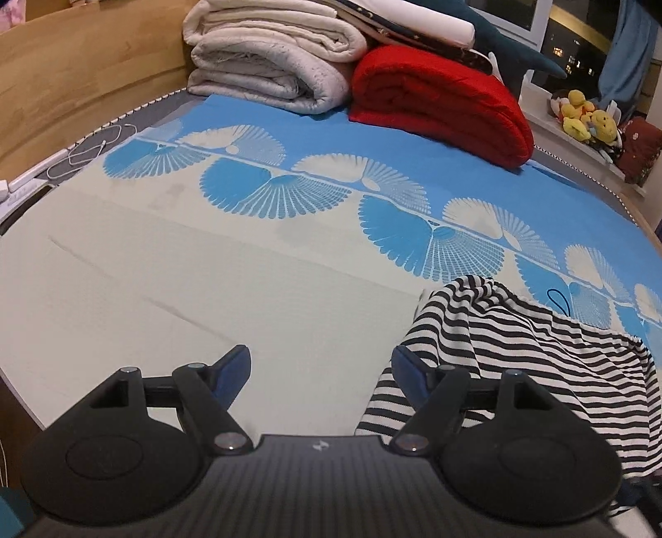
Q: How far from the camera would you say the spot at (339, 56) is?
A: Depth: 74.7cm.
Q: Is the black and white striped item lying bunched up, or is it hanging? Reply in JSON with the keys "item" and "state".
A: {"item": "black and white striped cloth", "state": "bunched up"}
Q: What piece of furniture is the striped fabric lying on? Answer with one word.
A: Bed
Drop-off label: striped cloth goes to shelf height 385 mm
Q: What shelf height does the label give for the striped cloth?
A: The label gives a shelf height of 385 mm.
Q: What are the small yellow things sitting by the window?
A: They look like yellow plush toys.
Q: Is the red blanket at (443, 104) at less than 30cm from the camera? (yes/no)
A: no
